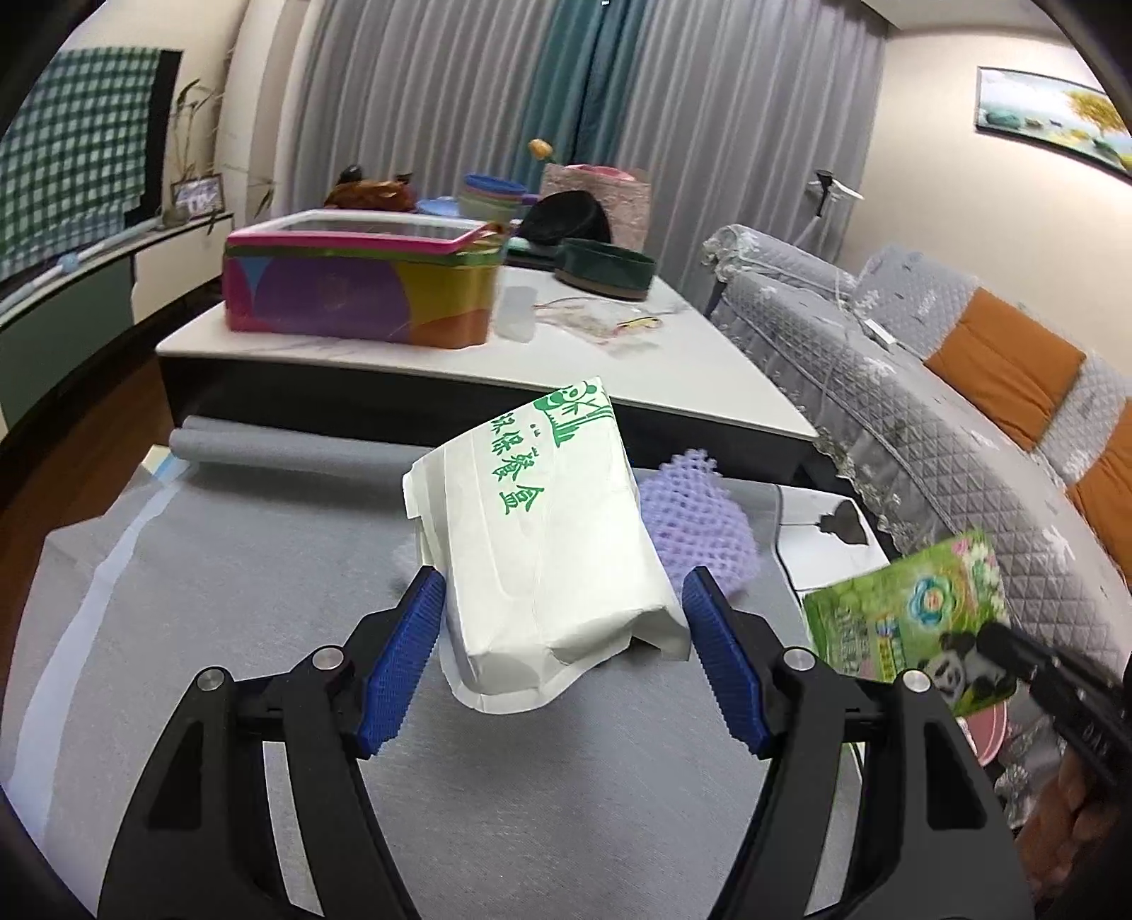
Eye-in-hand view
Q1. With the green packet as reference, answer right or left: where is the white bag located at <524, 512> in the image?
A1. left

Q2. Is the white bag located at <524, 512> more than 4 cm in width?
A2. Yes.

